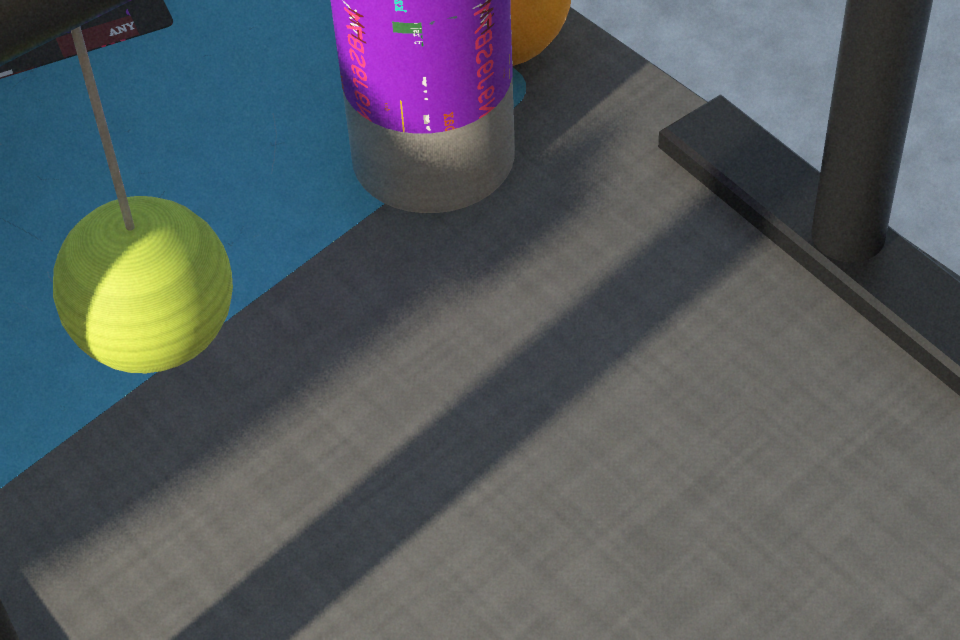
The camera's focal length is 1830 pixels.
depth offset the point at x=882, y=523 relative to the ball at x=142, y=285 ... 7 in.
depth offset the point at x=160, y=150 relative to the point at x=106, y=153 ... 12 in.
depth offset the point at x=580, y=8 relative to the point at x=718, y=521 ... 60 in.
sensor-to-point at x=480, y=54 distance ... 24 in.
